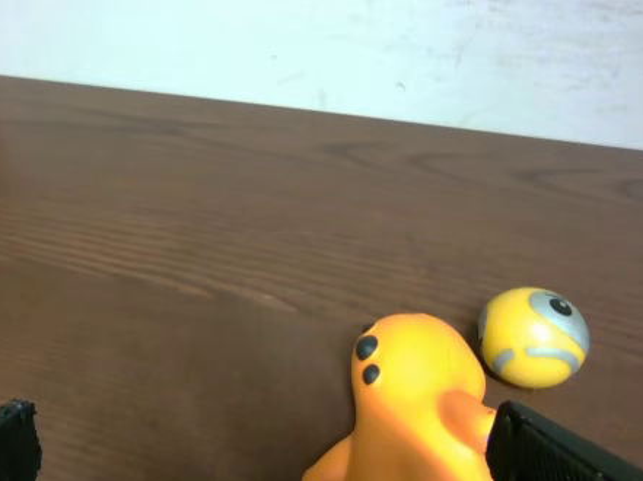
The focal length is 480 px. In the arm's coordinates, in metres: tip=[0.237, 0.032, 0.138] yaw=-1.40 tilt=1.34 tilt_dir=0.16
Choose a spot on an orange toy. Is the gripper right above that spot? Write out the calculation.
Orange toy: at (407, 464)
Spot straight below the gripper: below the image
Offset right in the image ~ 0.064 m
Offset up in the image ~ 0.043 m
Image right, in the arm's axes = (cos(yaw), sin(yaw)) = (cos(-1.40), sin(-1.40)) = (0.170, -0.985)
Image up, in the arm's axes = (-sin(yaw), cos(yaw)) = (0.985, 0.170)
Move = offset right * image right + offset up * image up = 0.064 * (0.170, -0.985) + 0.043 * (0.985, 0.170) = (0.053, -0.056) m
New position = tip + move = (0.237, 0.032) + (0.053, -0.056) = (0.290, -0.024) m
Length of the move = sqrt(0.053**2 + (-0.056)**2) = 0.077 m
Lined up (within 0.02 m)? 0.077 >= 0.02, so no
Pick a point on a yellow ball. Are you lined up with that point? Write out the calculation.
Yellow ball: at (534, 331)
Spot straight below the gripper: below the image
Offset right in the image ~ 0.154 m
Offset up in the image ~ 0.121 m
Image right, in the arm's axes = (cos(yaw), sin(yaw)) = (cos(-1.40), sin(-1.40)) = (0.170, -0.985)
Image up, in the arm's axes = (-sin(yaw), cos(yaw)) = (0.985, 0.170)
Move = offset right * image right + offset up * image up = 0.154 * (0.170, -0.985) + 0.121 * (0.985, 0.170) = (0.145, -0.131) m
New position = tip + move = (0.237, 0.032) + (0.145, -0.131) = (0.382, -0.099) m
Length of the move = sqrt(0.145**2 + (-0.131)**2) = 0.195 m
Lined up (within 0.02 m)? 0.195 >= 0.02, so no
